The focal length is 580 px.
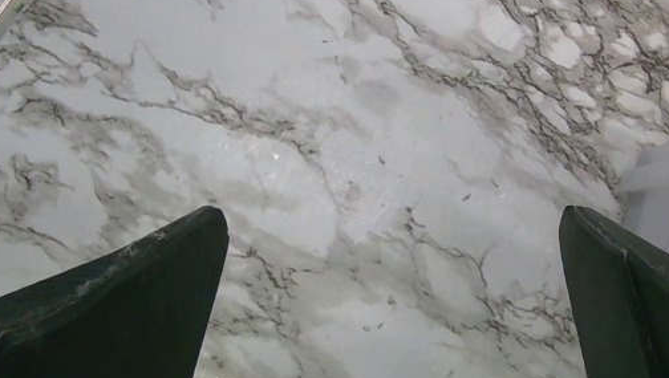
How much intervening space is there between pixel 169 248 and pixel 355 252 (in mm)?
221

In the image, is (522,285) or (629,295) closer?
(629,295)

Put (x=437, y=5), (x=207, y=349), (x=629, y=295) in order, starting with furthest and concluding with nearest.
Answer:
(x=437, y=5) → (x=207, y=349) → (x=629, y=295)

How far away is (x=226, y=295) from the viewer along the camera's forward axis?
0.332m

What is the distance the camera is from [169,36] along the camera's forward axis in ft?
1.139

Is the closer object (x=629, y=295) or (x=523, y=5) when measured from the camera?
(x=629, y=295)

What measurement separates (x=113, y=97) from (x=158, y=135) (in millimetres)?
33

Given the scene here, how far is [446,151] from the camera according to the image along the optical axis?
343 mm

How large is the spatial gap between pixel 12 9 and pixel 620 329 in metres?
0.363

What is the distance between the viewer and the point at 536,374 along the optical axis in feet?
1.082

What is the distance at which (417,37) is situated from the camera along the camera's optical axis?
35.0 cm

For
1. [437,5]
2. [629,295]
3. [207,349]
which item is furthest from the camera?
[437,5]

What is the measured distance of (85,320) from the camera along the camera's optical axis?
93mm

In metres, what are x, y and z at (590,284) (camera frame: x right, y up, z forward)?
(0.056, -0.021, 0.121)

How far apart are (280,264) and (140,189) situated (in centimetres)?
8.8

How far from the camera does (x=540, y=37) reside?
352 millimetres

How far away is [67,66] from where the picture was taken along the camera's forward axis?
1.129ft

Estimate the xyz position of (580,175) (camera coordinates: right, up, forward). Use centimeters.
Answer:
(15.5, 0.8, 34.3)

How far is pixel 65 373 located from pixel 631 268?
0.091 metres

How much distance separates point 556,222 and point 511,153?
0.051 meters

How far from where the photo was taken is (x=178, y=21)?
348 millimetres

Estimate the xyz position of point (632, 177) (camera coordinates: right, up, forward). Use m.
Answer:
(0.183, 0.007, 0.330)
